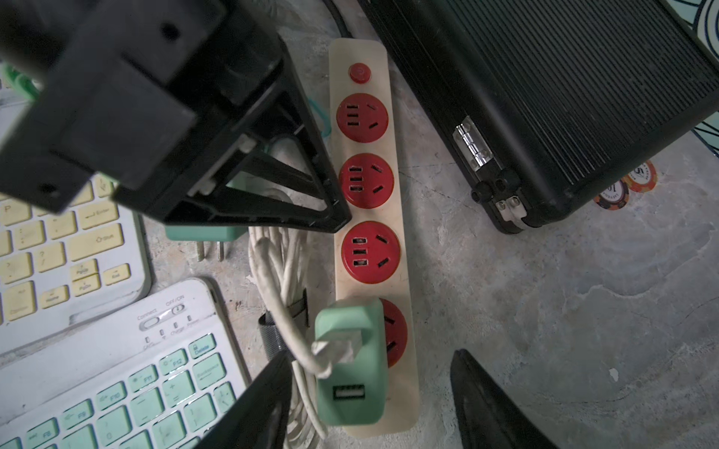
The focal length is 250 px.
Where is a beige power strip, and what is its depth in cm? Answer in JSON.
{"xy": [348, 50], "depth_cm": 19.5}
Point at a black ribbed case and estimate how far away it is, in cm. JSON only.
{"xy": [558, 89], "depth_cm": 17.1}
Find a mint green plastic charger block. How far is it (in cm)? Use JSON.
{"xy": [353, 391], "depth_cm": 9.4}
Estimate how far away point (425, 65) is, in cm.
19.2
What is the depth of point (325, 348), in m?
0.084
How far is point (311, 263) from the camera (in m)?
0.181
